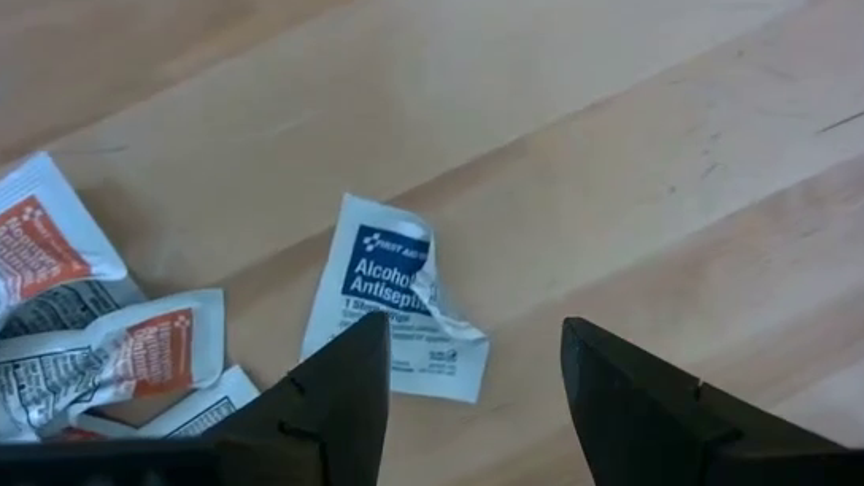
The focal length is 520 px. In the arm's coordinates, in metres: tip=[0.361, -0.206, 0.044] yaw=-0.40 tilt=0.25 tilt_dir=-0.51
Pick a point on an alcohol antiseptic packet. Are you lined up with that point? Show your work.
Alcohol antiseptic packet: at (393, 300)
Going straight down, the gripper lands at: (446, 280)
Gap right in the picture ≈ -0.014 m
Gap up in the picture ≈ -0.003 m
Picture right, in the arm's axes = (cos(yaw), sin(yaw)) = (cos(-0.40), sin(-0.40)) = (0.921, -0.389)
Picture up, in the arm's axes = (-sin(yaw), cos(yaw)) = (0.389, 0.921)
Move = gap right · picture right + gap up · picture up = -0.014 · (0.921, -0.389) + (-0.003) · (0.389, 0.921) = (-0.014, 0.003) m
Goal = tip + move = (0.361, -0.206) + (-0.014, 0.003) = (0.347, -0.203) m
Length of the move = √((-0.014)² + 0.003²) = 0.014 m
Lined up (within 0.02 m)? 0.014 < 0.02, so yes
